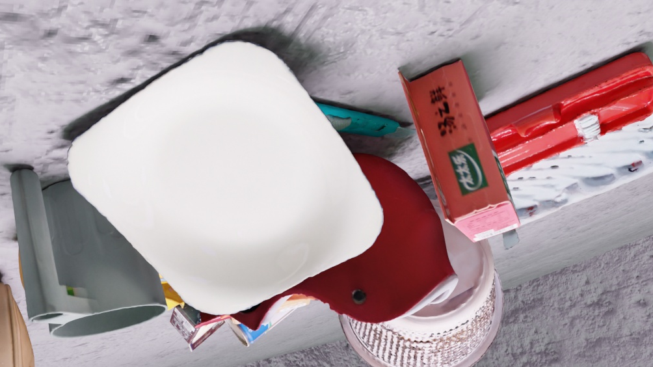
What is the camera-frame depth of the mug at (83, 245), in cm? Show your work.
Opposite edges: (69, 179), (69, 337)
Actual size across the line of sight ≈ 11.4 cm
Size in the image = 337 - 179 = 158 px
Focal length ≈ 600 px
Distance from the camera = focal length * actual size / size in the image = 600 * 11.4 / 158 = 43.3 cm
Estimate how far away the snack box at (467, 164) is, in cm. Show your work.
Opposite edges: (446, 63), (508, 248)
Actual size across the line of sight ≈ 14.7 cm
Size in the image = sqrt((508 - 446)^2 + (248 - 63)^2) = 195 px
Distance from the camera = focal length * actual size / size in the image = 600 * 14.7 / 195 = 45.2 cm
